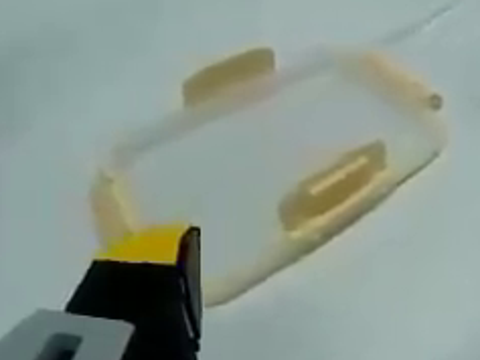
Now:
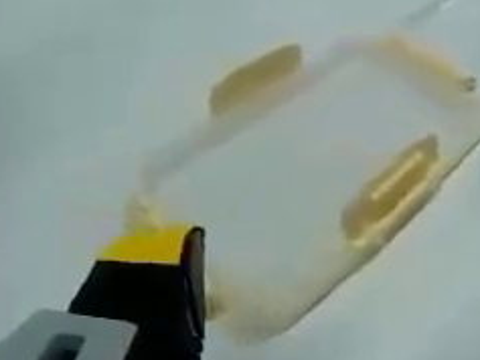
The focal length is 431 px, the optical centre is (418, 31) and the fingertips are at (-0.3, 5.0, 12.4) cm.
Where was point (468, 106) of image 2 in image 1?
[430, 122]
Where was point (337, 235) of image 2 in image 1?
[276, 226]
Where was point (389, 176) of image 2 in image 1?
[330, 175]
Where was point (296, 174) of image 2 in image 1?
[253, 168]
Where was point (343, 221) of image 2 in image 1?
[280, 212]
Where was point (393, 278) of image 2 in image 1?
[333, 274]
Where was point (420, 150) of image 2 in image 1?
[365, 155]
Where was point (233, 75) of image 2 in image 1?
[205, 71]
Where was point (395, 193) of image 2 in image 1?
[336, 192]
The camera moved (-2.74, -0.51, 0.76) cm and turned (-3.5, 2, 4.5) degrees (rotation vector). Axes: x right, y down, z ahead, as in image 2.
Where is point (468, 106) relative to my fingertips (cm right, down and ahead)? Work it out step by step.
Match in image 1: (430, 122)
Lens distortion: small
With the camera's turn undone = (430, 122) rotated by (3.5, -2, -4.5) degrees = (421, 94)
Parallax in x = 421 − 468 = -47 px
Pixels from centre = 421 − 418 = 3 px
Depth = (focal length × move right − pixels from centre × move ahead) ÷ parallax = (431 × (-2.74) − 3 × 0.76) ÷ (-47) = (-1180.94 − 2.28) ÷ (-47) = -1183.22 ÷ (-47) = 25.2 cm
Right of the camera ≈ 3.0 cm
Down from the camera ≈ 4.5 cm
From the fingertips = (right, down, depth) − fingertips = (3.0, 4.5, 25.2) − (-0.3, 5.0, 12.4) = (3.3, -0.5, 12.8) cm
Between the fingers? no
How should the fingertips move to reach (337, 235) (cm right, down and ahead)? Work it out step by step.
Match in image 1: (276, 226)
Lens distortion: too large to triangulate
Estimated depth ≈ 17.3 cm
Right of the camera ≈ -3.6 cm
Down from the camera ≈ 9.1 cm
From the fingertips = (right, down, depth) − fingertips = (-3.6, 9.1, 17.3) − (-0.3, 5.0, 12.4) = (-3.3, 4.1, 4.9) cm
Between the fingers? no
